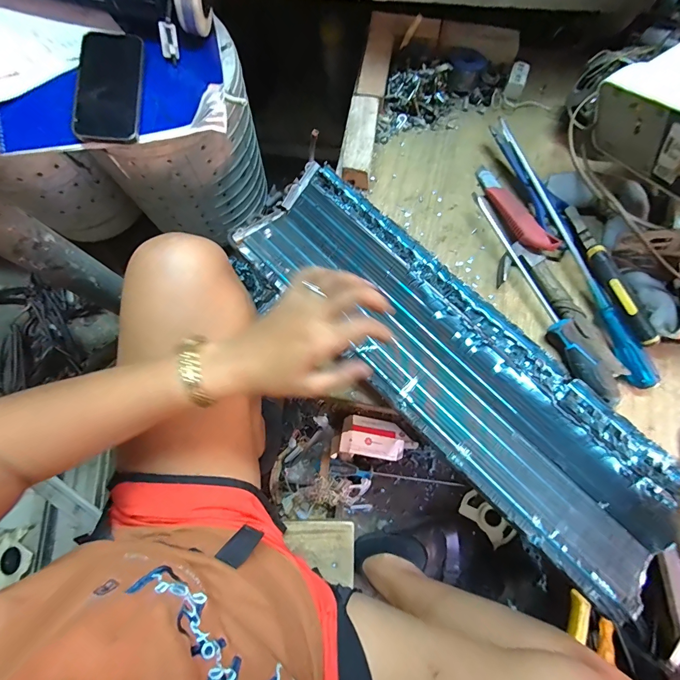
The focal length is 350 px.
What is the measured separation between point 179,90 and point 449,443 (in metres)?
0.628

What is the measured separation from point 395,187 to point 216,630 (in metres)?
0.526

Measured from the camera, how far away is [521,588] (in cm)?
60.0

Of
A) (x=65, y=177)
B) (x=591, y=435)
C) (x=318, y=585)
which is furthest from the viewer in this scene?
(x=65, y=177)

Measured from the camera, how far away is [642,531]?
360 mm

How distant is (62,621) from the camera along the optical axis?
183 mm

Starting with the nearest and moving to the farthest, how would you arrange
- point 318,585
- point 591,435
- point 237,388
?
point 237,388 → point 591,435 → point 318,585

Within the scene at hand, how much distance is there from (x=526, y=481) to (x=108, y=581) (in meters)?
0.377

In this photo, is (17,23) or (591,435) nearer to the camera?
(591,435)

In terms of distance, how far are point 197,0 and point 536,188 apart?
0.517 m

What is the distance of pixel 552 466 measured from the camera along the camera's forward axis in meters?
0.381

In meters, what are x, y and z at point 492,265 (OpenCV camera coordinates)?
(0.206, -0.101, 0.466)

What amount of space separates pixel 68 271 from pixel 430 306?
49.1 centimetres

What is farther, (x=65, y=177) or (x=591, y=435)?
(x=65, y=177)

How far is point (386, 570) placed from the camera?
0.557 m

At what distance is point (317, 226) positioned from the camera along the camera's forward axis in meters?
0.451

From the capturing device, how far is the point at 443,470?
28.08 inches

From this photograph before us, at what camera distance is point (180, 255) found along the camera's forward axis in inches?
14.30

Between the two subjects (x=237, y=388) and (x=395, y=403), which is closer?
(x=237, y=388)

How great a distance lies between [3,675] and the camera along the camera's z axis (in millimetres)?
154

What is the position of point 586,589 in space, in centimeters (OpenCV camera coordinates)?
(24.4, 24.8, 34.3)

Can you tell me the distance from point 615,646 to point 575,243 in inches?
24.74

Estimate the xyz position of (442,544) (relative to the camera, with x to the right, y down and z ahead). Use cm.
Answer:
(18.7, 37.4, 63.2)
